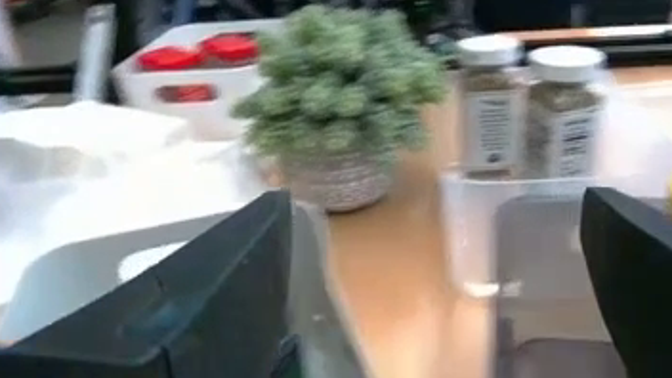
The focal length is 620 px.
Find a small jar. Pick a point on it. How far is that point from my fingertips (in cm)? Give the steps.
Where the fingertips would meet: pixel (428, 224), depth: about 10.9 cm
Small jar: pixel (566, 92), depth: about 42.3 cm
Ahead = object depth - fingertip depth = 42.3 - 10.9 = 31.4 cm
Right of the fingertips: about 12.4 cm
Down from the fingertips: about -3.6 cm
Distance = sqrt(ahead^2 + right^2 + down^2) = sqrt(31.4^2 + 12.4^2 + (-3.6)^2) = 34.0 cm
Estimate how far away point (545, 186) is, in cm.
32.0
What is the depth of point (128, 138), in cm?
42.7
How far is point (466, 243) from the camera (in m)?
0.36
